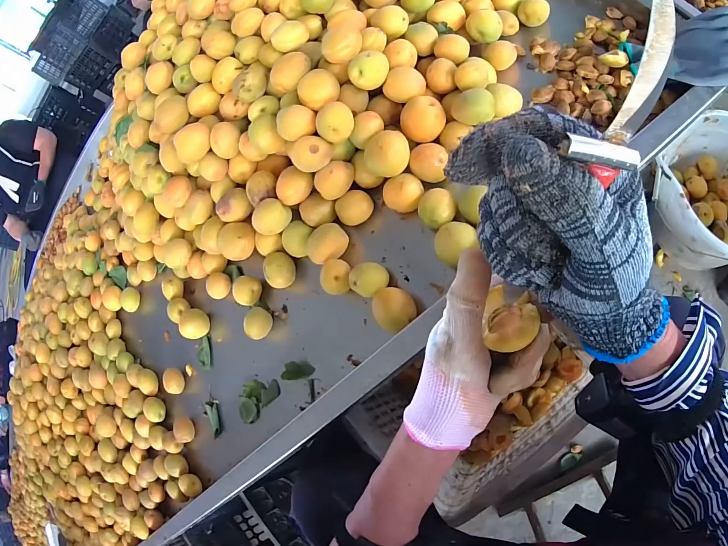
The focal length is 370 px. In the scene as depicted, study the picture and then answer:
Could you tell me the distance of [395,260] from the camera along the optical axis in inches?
16.23

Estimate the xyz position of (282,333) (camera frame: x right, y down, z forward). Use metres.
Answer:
(-0.106, 0.075, 0.464)

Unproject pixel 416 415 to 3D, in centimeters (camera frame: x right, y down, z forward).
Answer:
(3.1, 9.2, 22.6)

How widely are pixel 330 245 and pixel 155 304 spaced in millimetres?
409

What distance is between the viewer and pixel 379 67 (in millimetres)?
356

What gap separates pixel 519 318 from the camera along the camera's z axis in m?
0.218

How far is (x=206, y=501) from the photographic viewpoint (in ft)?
1.370

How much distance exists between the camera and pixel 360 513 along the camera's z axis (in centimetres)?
24.1

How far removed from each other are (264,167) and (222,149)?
67mm

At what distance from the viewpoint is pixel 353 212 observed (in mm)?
415

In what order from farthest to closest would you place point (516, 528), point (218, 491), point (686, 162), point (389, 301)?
point (516, 528) > point (686, 162) > point (218, 491) > point (389, 301)

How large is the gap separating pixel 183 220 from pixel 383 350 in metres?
0.350

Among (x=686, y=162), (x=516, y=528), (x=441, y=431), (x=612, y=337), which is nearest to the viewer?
(x=612, y=337)

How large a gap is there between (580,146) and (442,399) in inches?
6.43

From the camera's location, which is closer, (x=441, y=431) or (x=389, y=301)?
(x=441, y=431)

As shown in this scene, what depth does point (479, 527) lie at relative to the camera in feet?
2.158

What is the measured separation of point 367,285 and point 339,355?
96 mm

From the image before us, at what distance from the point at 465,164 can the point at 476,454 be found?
0.701m

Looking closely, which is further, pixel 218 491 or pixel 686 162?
pixel 686 162

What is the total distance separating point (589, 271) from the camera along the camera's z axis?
12.1cm

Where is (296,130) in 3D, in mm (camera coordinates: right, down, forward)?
(-78, -151, 376)

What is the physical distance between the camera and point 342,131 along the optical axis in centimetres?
37.5
